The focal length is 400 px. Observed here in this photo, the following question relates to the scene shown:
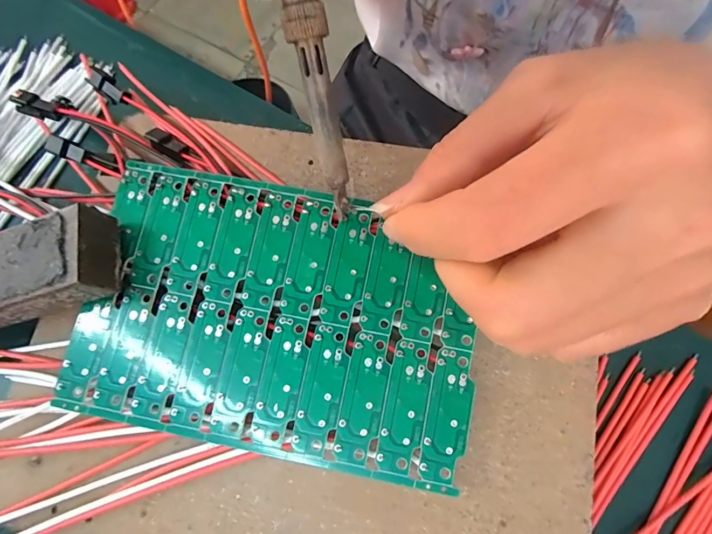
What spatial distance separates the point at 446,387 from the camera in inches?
5.14

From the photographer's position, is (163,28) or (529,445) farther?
(163,28)

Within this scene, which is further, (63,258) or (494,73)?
(494,73)

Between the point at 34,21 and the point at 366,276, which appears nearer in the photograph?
the point at 366,276

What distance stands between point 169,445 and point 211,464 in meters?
0.02

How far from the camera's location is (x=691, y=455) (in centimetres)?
15.1

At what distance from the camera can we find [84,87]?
22.6cm

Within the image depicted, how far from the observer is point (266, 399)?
5.28 inches

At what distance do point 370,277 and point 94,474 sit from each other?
121 millimetres

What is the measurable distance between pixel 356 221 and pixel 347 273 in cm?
1.9

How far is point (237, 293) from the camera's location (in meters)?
0.14

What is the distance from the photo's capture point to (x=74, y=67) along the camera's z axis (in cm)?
23.1

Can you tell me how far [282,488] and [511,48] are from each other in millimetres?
238

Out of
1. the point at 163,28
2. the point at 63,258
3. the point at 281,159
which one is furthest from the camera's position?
the point at 163,28

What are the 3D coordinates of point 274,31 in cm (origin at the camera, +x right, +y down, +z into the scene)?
(-24.1, -69.7, 121.4)

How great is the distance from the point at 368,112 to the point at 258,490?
0.33 metres

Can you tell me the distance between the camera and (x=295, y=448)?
0.13m

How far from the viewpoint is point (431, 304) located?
0.14 metres

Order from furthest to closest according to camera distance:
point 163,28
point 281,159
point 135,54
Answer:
point 163,28
point 135,54
point 281,159

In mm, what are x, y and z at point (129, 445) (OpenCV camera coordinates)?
(-82, 65, 146)

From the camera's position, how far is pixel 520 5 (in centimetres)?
19.3

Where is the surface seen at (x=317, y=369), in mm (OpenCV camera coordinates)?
(-13, 35, 135)

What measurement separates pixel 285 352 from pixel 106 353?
0.208 ft
